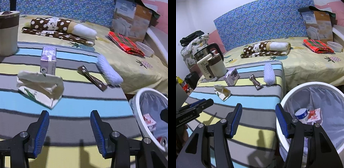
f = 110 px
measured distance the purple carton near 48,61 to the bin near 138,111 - 24.1 centimeters.
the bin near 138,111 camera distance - 24.8 centimeters.
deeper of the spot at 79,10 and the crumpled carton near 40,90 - The spot at 79,10.
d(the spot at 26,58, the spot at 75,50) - 19.0 centimeters.
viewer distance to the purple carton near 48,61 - 22.5 centimeters.
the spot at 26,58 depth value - 29.3 centimeters.
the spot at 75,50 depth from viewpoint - 41.0 centimeters.
